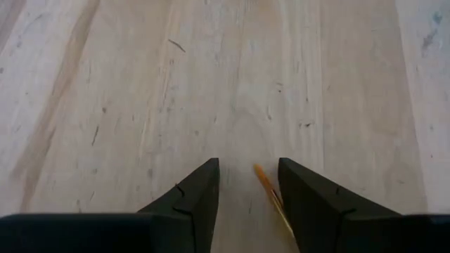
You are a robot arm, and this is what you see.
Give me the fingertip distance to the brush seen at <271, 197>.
about 0.7 inches
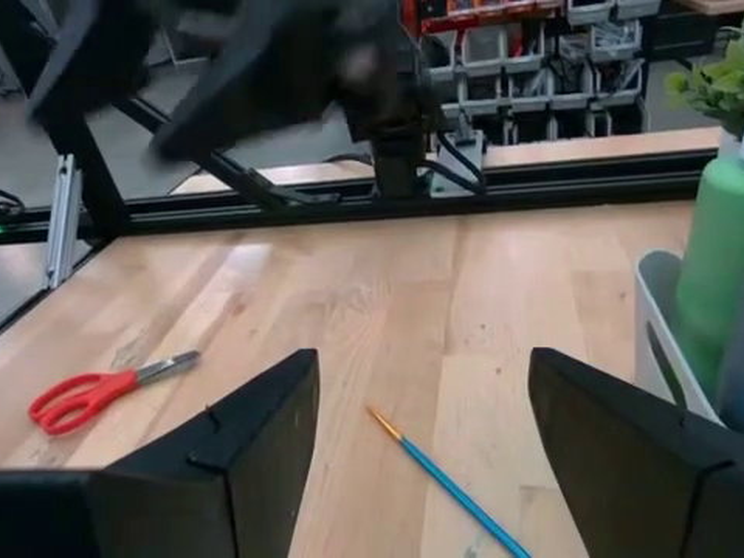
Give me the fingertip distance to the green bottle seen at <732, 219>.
about 6.4 inches
